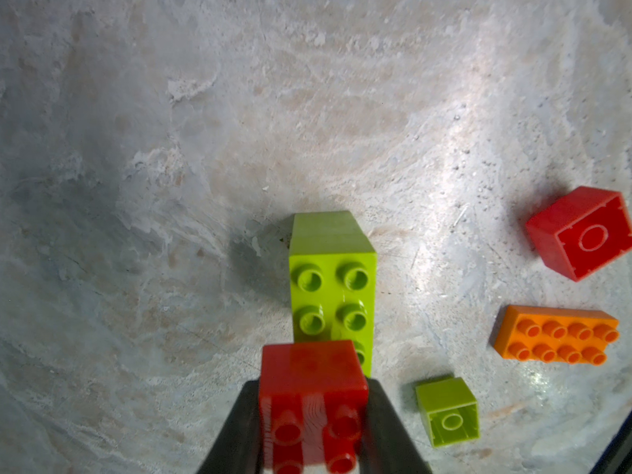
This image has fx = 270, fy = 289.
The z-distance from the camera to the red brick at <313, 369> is 8.1 centimetres.
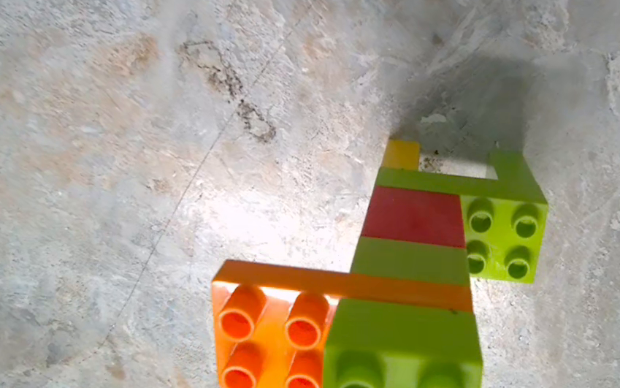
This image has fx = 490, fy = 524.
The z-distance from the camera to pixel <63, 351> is 32.1 centimetres.
